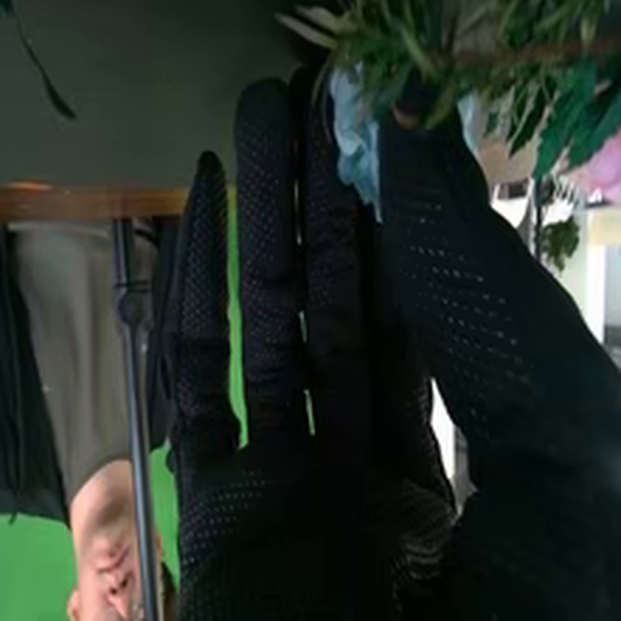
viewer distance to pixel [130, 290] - 13.3 inches.
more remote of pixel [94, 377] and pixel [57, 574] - Pixel [57, 574].
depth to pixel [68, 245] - 22.5 inches.
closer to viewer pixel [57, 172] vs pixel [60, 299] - Pixel [57, 172].
